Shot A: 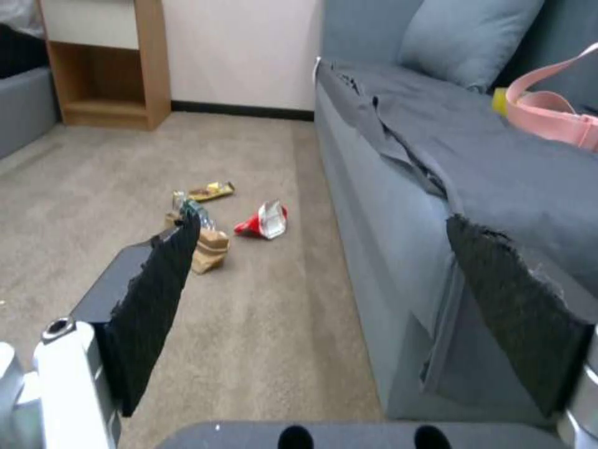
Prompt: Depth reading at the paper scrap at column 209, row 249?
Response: That's 0.76 m.

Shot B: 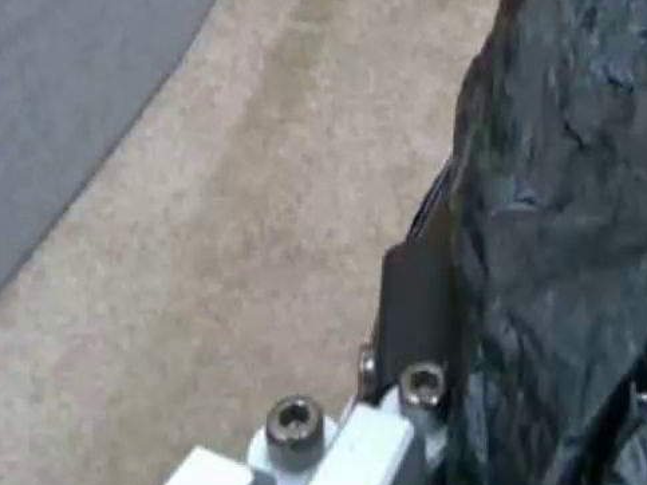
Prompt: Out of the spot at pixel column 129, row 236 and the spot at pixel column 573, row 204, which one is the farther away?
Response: The spot at pixel column 129, row 236, by depth.

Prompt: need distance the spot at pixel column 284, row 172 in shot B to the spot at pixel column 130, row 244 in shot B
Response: Approximately 0.13 m.

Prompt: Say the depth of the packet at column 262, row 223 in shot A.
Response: Estimated at 0.86 m.

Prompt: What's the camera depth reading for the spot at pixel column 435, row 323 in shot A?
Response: I'd say 0.36 m.

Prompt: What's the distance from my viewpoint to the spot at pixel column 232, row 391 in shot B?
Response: Roughly 0.46 m from the viewpoint.

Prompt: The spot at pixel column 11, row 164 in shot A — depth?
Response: Somewhere near 1.08 m.

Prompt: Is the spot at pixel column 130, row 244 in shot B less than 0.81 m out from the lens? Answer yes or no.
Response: Yes.

